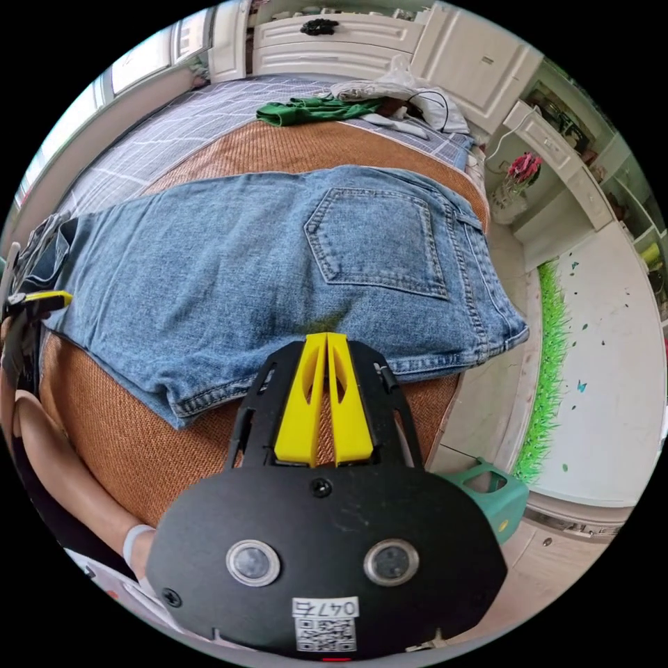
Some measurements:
Question: does pixel (246, 319) sit further than 10cm away from the lens
Answer: yes

Question: At what distance from the camera does pixel (442, 359) appear in centimetres?
Answer: 19.9cm from the camera.

Question: From this vantage point, how far off is pixel (462, 365) in centimetres?
Answer: Roughly 20.3cm.

Question: At what distance from the camera does pixel (468, 263) appear in centimetres?
Answer: Maybe 24.1cm.

